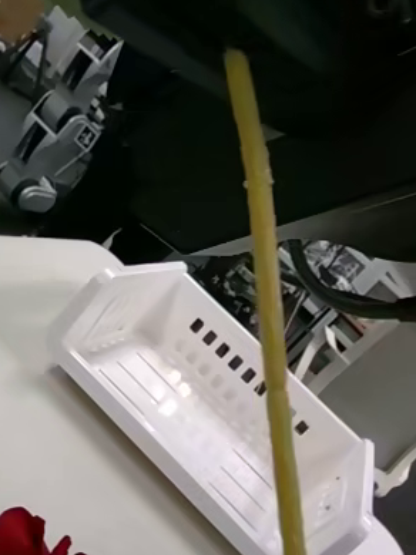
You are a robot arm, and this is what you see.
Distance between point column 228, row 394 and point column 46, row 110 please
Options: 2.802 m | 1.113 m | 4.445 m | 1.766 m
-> 1.766 m
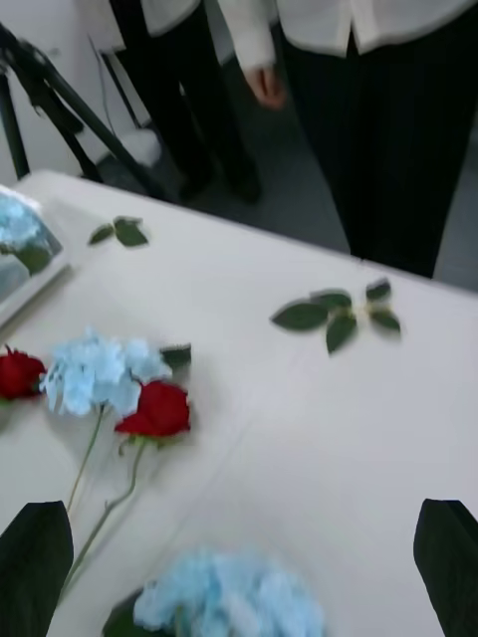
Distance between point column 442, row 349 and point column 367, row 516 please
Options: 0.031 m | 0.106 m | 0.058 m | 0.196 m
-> 0.196 m
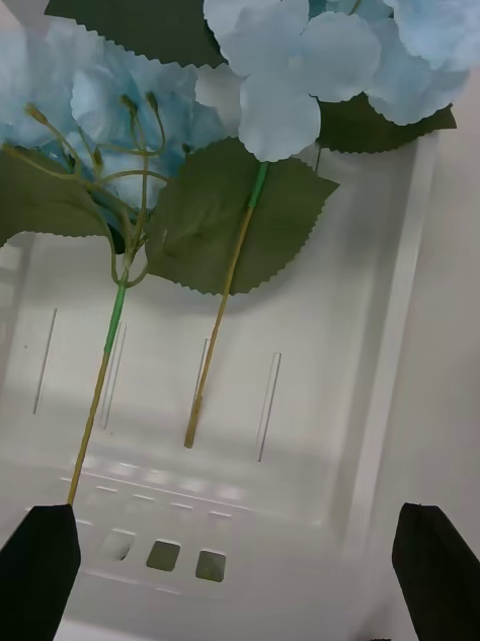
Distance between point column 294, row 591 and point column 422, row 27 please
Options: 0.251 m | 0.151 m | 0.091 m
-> 0.251 m
